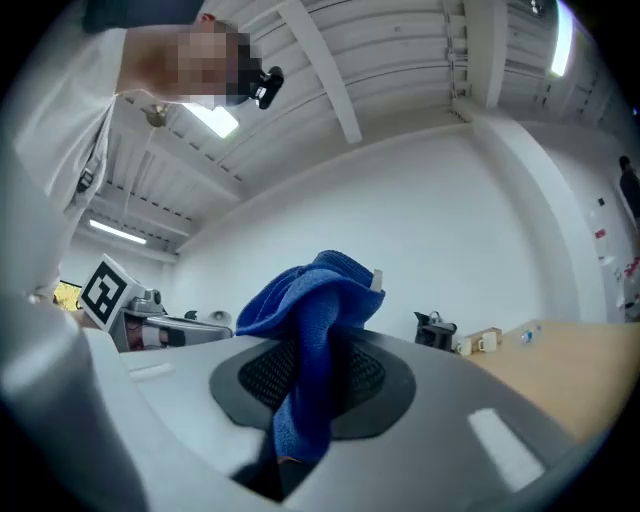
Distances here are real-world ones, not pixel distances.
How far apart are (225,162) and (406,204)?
193.3cm

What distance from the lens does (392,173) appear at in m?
1.083

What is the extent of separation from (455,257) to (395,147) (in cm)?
107.1

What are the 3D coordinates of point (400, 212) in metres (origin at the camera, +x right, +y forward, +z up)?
(0.565, 0.986, 0.298)

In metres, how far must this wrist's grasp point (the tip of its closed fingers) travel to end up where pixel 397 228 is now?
1.041

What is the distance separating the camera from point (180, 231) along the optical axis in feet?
7.853

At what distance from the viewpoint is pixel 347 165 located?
4.269 feet

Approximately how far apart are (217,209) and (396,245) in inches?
106.49

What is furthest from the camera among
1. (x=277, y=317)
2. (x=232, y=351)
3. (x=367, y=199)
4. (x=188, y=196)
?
(x=188, y=196)

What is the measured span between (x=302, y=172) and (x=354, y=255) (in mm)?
1017

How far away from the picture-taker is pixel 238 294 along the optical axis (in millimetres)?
1524

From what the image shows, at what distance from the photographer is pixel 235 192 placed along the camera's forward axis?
170.8cm

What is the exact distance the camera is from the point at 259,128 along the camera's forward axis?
1.156 m

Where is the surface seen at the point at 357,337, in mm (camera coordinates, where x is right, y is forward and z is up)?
(22, 83, -50)

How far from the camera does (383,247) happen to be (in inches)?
38.71

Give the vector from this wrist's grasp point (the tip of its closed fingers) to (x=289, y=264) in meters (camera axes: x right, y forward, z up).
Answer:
(-0.271, 1.202, -0.037)

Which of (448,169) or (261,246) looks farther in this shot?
(261,246)

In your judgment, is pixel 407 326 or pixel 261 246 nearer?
pixel 407 326

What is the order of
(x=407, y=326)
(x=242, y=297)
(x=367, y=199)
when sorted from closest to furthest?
(x=407, y=326), (x=367, y=199), (x=242, y=297)

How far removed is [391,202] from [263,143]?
139.5 centimetres

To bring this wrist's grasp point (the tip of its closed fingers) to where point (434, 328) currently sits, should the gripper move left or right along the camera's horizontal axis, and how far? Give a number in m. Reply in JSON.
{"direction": "right", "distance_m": 0.557}

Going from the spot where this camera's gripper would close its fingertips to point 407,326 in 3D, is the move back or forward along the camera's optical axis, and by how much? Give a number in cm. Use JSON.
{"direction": "forward", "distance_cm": 68.4}

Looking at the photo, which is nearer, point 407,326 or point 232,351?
point 232,351

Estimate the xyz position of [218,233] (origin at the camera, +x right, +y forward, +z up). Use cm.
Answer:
(-161.0, 209.8, 32.6)

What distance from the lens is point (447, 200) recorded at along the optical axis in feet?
2.772

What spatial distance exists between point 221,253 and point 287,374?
2.289 meters

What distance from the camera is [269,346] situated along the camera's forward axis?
7.2cm
